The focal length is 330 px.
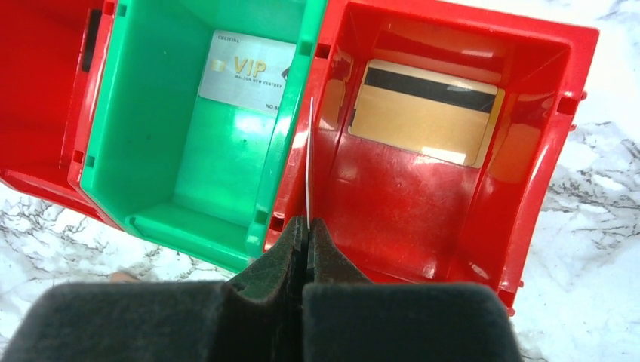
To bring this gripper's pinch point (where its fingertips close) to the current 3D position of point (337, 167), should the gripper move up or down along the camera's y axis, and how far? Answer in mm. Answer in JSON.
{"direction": "up", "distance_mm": 30}

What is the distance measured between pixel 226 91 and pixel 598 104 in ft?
0.833

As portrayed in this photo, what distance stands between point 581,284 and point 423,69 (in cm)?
17.5

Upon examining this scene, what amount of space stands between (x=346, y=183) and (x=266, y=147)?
6.7 cm

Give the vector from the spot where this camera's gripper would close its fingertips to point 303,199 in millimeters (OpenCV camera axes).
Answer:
(-5, -10, 33)

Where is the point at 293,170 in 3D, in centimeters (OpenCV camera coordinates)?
(-1.4, -0.6, 16.5)

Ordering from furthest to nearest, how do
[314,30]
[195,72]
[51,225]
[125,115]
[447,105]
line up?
[51,225], [195,72], [447,105], [125,115], [314,30]

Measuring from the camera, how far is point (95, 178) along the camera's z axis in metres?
0.192

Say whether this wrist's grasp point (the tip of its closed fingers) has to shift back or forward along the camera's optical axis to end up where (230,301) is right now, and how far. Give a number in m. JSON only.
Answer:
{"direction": "back", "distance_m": 0.112}

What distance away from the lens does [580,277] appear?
0.688 feet

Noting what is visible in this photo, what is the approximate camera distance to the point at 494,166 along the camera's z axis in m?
0.199

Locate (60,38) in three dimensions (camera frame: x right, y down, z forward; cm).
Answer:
(-21.3, -11.7, 26.3)

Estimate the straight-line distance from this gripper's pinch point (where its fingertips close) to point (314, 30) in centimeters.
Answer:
9.5

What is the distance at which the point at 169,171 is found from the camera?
254mm

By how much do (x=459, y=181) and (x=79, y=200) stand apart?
27.3 centimetres

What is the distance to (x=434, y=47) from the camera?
0.601 ft

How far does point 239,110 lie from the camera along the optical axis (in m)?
0.252

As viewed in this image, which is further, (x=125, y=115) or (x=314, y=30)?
(x=125, y=115)

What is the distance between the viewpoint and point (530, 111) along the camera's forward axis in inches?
6.49

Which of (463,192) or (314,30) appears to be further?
(463,192)

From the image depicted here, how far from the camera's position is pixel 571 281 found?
21.1 centimetres

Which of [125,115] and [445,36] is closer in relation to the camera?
[445,36]

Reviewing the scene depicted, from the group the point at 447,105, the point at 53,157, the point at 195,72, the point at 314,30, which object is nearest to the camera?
the point at 314,30

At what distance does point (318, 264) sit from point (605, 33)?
0.240 m

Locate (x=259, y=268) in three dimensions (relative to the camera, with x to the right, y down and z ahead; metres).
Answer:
(-0.016, 0.023, 0.086)

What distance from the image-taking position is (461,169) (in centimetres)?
22.0
